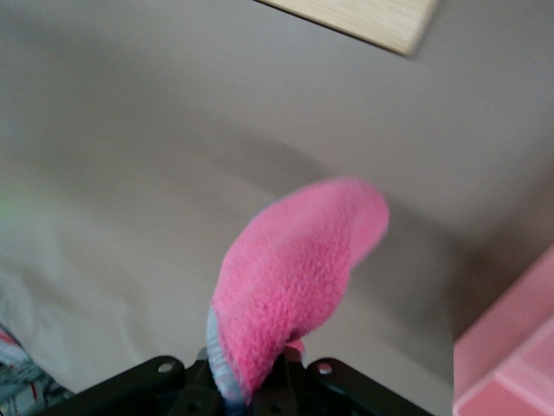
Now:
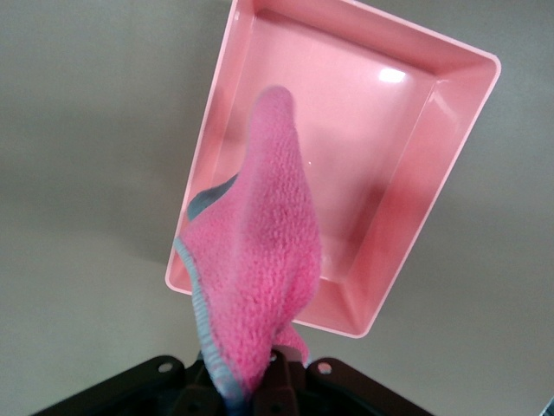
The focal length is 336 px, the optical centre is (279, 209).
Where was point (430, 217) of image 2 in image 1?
out of view
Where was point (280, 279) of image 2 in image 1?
moved
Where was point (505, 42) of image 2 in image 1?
out of view
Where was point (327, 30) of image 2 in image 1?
out of view
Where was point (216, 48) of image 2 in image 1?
out of view
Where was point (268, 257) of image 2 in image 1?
moved
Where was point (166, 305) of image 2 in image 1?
hidden
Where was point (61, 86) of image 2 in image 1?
[382, 170]
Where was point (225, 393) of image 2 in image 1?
on the gripper
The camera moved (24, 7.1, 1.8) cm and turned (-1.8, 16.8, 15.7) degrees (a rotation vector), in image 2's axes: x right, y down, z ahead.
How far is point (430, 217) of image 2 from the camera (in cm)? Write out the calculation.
Same point in image 1: out of view, so can't triangulate
Estimated depth ≈ 44.7 cm
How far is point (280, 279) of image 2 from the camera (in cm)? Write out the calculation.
Same point in image 1: it moved, so can't triangulate
Estimated depth ≈ 13.6 cm
